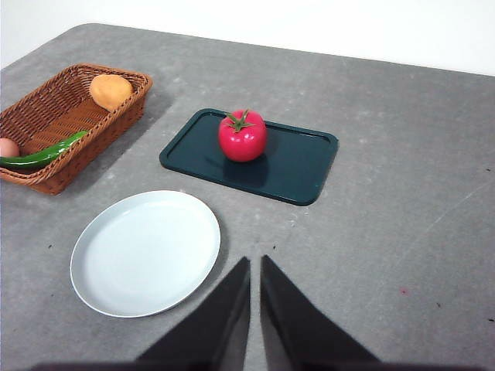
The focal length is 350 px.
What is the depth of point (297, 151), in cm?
56.7
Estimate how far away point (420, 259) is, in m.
0.427
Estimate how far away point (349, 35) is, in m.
0.748
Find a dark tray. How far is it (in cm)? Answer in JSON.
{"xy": [289, 173], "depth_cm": 53.4}
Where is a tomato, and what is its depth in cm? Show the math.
Position in the image: (243, 129)
Edge pixels: (242, 110), (242, 161)
Span in pixels = 161 − 110 = 51 px
True span ≈ 7.9 cm
Distance from the camera = focal length × true span / span in pixels = 350 × 7.9 / 51 = 54.2 cm
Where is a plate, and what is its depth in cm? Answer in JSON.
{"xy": [147, 251], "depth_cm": 45.0}
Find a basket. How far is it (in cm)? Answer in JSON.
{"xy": [60, 108], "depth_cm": 65.8}
